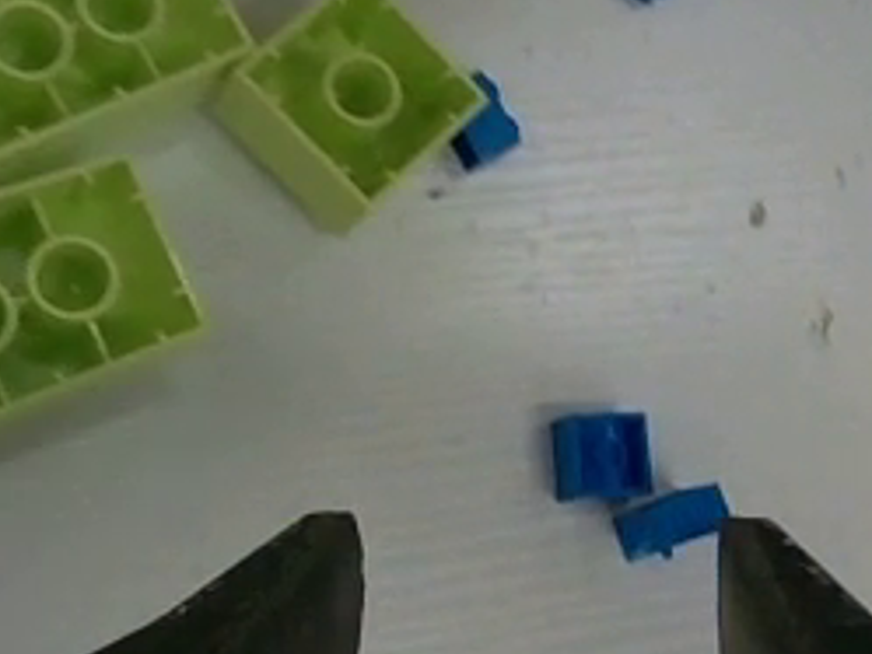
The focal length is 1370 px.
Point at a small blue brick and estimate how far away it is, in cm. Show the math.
Position in the image: (597, 445)
Edge pixels: (555, 456), (649, 456)
Apparent size = 649 − 555 = 94 px
True size ≈ 1.8 cm
Distance from the camera = focal length × true size / apparent size = 1370 × 1.8 / 94 = 26.2 cm
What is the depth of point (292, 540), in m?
0.133
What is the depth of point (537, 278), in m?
0.264
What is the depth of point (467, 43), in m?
0.266
